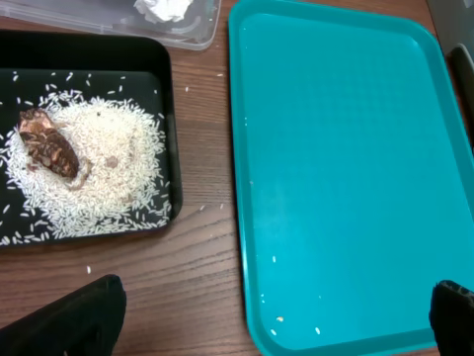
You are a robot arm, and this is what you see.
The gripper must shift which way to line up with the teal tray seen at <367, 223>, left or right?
right
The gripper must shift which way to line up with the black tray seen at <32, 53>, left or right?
left
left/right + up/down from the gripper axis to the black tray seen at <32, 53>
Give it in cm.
22.2 left, 4.7 up
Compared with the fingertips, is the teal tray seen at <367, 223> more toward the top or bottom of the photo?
top
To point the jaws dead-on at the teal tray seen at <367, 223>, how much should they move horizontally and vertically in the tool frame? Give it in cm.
9.6 right, 12.4 down
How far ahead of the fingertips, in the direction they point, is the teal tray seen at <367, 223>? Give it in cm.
22.0
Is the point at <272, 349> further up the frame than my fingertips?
no
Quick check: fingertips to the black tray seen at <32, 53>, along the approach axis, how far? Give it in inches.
9.2
